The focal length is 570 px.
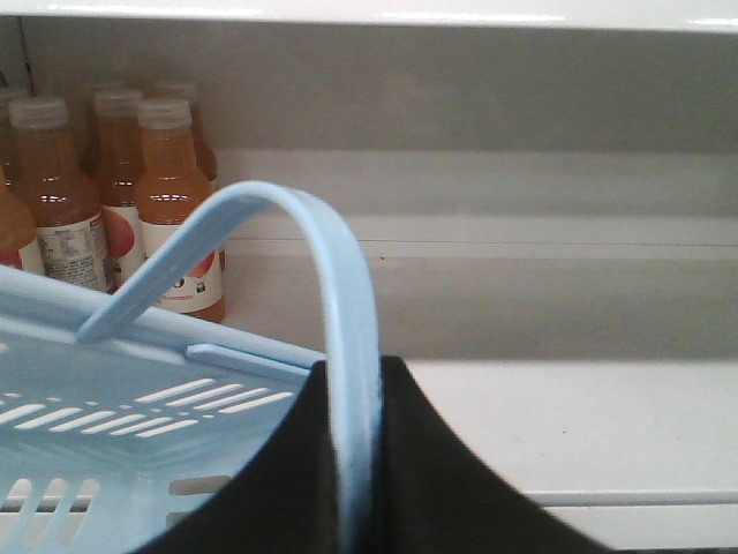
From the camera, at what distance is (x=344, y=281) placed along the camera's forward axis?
100 millimetres

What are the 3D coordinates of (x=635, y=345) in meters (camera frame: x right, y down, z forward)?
(0.255, 0.086, 0.522)

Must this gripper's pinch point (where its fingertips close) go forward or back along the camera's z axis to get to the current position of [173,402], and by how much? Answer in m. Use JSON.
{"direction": "forward", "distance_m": 0.084}

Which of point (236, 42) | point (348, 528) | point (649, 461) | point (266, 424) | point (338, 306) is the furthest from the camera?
point (236, 42)

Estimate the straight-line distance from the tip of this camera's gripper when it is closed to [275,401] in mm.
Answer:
97

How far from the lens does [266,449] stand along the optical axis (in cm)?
9.1

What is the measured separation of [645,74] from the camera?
590 millimetres

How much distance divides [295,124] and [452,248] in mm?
229

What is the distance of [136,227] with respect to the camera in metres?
0.497

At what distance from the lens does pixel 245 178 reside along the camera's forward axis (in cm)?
64.5

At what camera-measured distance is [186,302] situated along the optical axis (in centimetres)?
46.6

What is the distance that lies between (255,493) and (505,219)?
0.618 meters

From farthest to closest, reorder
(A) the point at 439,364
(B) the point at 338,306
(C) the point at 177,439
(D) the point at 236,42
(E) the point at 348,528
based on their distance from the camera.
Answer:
(D) the point at 236,42, (A) the point at 439,364, (C) the point at 177,439, (B) the point at 338,306, (E) the point at 348,528

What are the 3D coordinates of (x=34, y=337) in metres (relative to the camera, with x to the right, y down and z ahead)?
(-0.084, 0.023, 0.150)

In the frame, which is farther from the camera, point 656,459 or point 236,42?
point 236,42

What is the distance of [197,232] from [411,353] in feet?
1.237

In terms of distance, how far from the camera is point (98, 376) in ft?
0.582

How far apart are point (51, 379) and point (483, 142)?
52.6cm

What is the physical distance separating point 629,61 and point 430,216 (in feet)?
0.839

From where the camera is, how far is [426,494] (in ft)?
0.245

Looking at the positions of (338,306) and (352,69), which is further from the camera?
(352,69)

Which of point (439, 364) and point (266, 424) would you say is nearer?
point (266, 424)

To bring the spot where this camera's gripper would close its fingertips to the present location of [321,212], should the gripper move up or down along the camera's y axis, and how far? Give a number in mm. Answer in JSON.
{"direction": "up", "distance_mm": 37}

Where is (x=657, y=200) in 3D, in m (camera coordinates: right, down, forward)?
(0.343, -0.058, 0.651)

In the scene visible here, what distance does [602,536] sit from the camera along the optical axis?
370 mm

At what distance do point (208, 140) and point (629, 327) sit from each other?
1.543 ft

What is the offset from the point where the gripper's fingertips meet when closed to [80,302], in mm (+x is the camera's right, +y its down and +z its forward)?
(-70, -17, 27)
